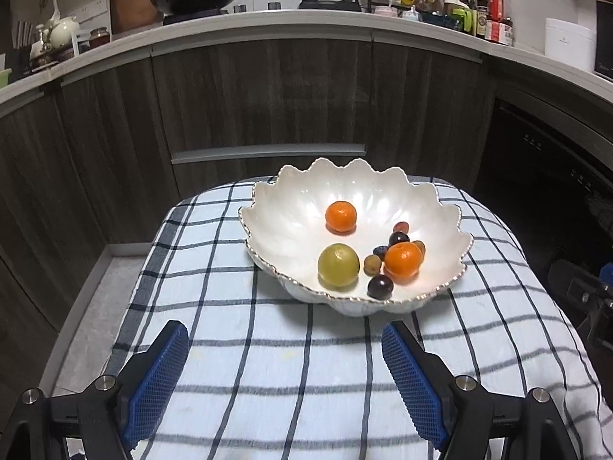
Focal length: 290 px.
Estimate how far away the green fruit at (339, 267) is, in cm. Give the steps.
True size ≈ 4.7 cm
Opposite edges: (317, 267), (360, 267)
Size in pixels = 360 - 317 = 43 px
Depth = focal length * true size / size in pixels = 290 * 4.7 / 43 = 31.7 cm
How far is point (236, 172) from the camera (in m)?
0.857
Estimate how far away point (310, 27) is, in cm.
57.7
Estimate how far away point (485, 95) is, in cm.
64.5
